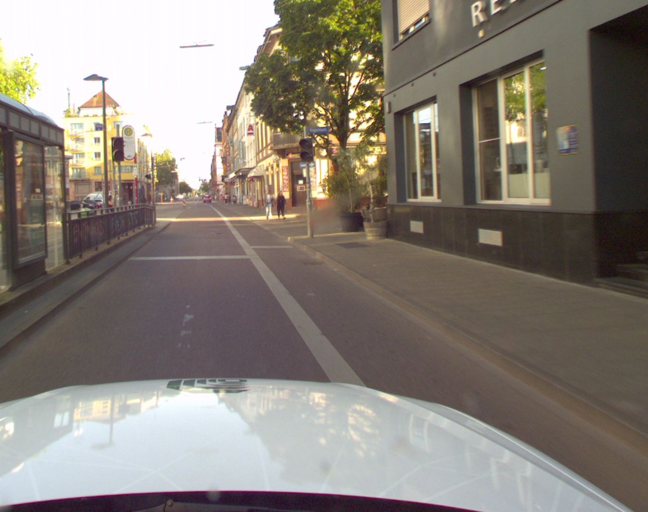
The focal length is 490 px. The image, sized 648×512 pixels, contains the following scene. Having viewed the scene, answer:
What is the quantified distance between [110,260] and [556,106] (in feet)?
27.4

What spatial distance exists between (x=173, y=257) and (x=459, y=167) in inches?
256

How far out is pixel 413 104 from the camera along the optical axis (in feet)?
41.6

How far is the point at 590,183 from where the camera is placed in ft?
24.5

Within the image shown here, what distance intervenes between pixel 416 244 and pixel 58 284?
792 cm

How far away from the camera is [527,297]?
23.0ft

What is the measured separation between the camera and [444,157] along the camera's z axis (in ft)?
36.5

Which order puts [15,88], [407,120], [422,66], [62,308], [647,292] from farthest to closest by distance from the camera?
[15,88], [407,120], [422,66], [647,292], [62,308]

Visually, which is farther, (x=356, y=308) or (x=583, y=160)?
(x=583, y=160)

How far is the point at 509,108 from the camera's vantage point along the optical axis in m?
11.2

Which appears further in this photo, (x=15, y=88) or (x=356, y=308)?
(x=15, y=88)

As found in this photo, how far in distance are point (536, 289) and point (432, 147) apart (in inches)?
218

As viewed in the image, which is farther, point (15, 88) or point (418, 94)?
point (15, 88)

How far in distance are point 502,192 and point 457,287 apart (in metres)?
2.99

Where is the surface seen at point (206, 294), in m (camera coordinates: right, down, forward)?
(-1.77, 0.57, 7.21)

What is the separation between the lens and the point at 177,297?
702 centimetres

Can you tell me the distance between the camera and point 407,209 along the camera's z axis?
43.1 ft

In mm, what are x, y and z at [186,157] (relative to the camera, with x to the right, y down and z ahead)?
(-14899, -10475, 50914)

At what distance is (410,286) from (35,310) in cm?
523

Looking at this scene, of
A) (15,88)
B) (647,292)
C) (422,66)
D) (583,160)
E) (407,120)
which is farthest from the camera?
(15,88)

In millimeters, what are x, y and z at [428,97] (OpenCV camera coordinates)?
(2229, -3591, 11755)

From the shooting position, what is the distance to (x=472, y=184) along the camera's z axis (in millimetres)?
10601

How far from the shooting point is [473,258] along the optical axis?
399 inches
